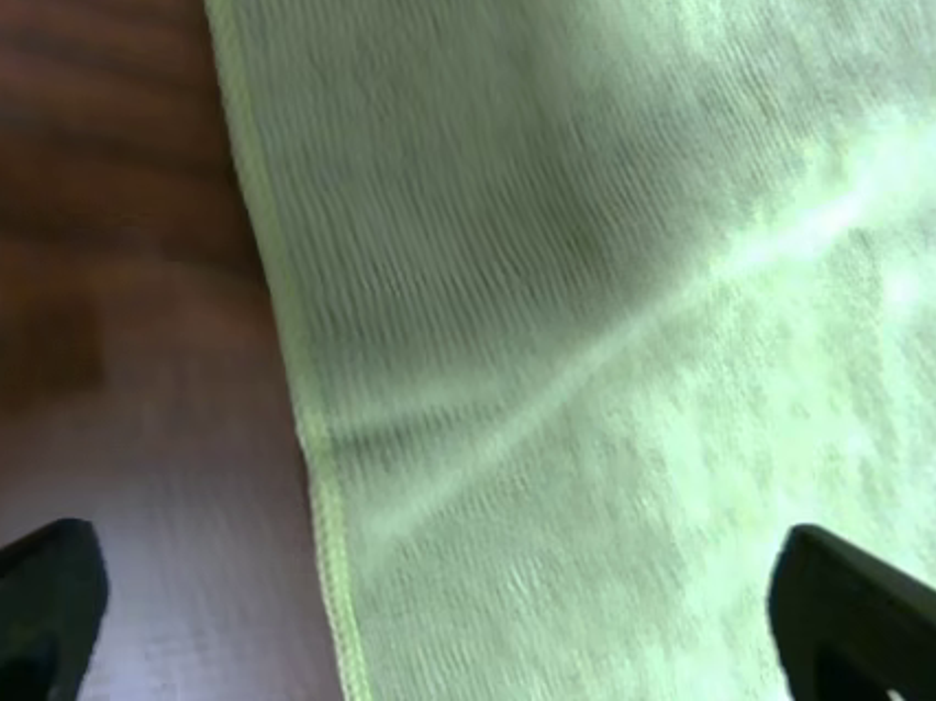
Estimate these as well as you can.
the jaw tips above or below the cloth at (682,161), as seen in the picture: below
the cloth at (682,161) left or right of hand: right
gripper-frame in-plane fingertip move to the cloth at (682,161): right 0.060 meters; up 0.029 meters
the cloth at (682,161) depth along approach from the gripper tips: 0.096 meters
